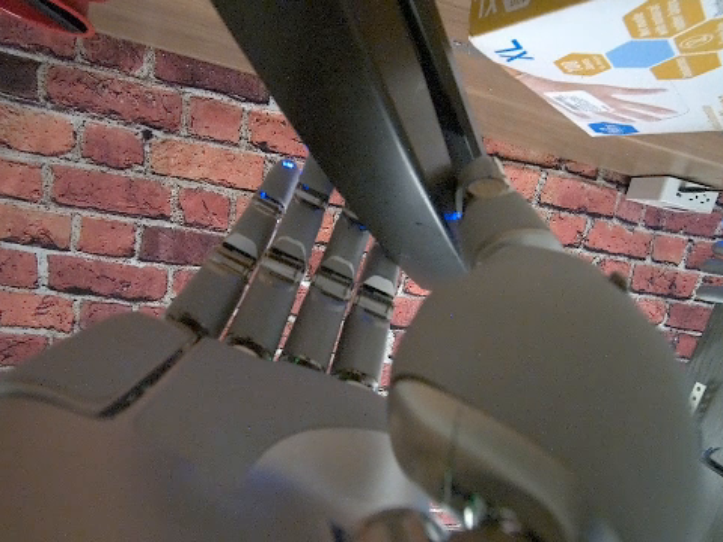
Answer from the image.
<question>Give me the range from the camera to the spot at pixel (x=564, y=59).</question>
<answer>22.3cm</answer>
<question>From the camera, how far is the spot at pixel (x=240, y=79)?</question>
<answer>55.1cm</answer>
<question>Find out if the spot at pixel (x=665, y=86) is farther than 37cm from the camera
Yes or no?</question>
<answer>no</answer>
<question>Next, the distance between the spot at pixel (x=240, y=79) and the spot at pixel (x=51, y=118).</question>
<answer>29.7cm</answer>
